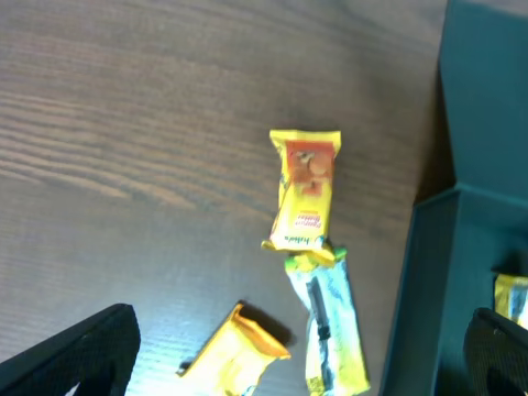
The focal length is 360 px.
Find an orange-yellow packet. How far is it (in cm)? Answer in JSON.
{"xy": [308, 149], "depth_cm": 31.6}
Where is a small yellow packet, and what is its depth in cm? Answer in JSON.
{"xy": [242, 348], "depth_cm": 28.2}
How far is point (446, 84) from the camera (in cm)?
36.0
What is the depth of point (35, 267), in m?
0.303
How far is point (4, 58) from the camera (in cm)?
33.4
